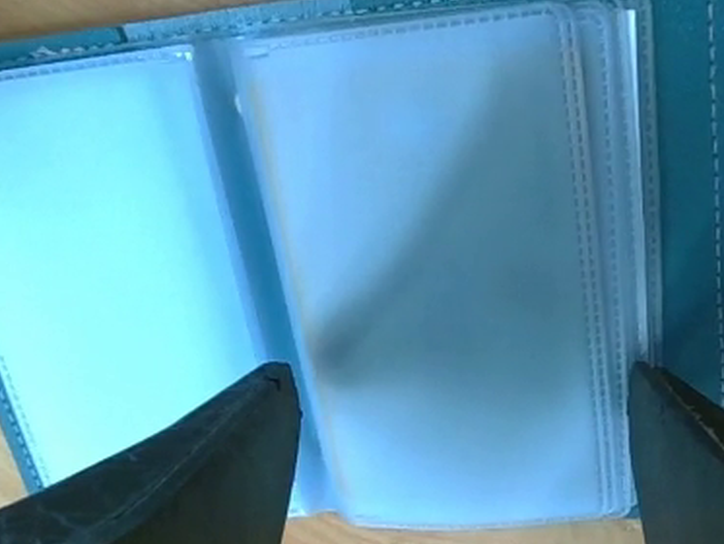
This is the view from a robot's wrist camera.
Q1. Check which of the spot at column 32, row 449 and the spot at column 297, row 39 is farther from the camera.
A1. spot at column 32, row 449

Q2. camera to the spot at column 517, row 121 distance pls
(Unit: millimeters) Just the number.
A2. 128

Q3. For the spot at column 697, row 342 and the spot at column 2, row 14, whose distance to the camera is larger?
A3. spot at column 2, row 14

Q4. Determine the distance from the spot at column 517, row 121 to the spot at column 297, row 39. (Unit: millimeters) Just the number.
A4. 36

